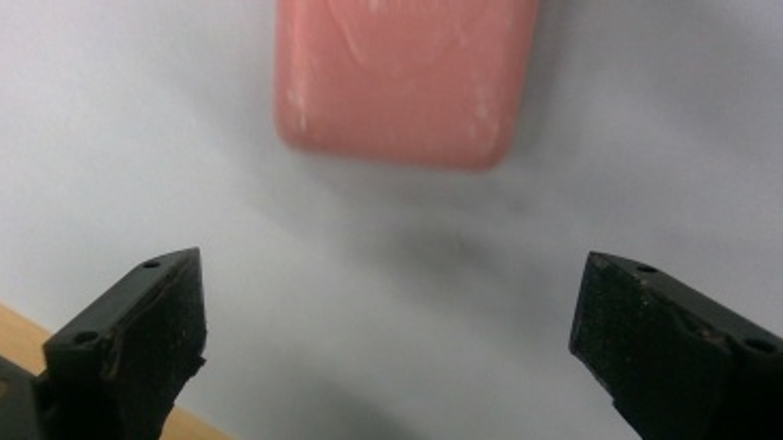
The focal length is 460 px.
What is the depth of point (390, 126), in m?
0.10
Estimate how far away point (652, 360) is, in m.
0.07
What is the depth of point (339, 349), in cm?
15.5
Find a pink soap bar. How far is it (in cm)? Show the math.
Position in the image: (401, 71)
Edge pixels: (275, 83), (522, 83)
Span in the image = 522 - 275 = 247 px
Real span ≈ 5.1 cm
Distance from the camera = focal length × real span / span in the image = 460 × 5.1 / 247 = 9.5 cm
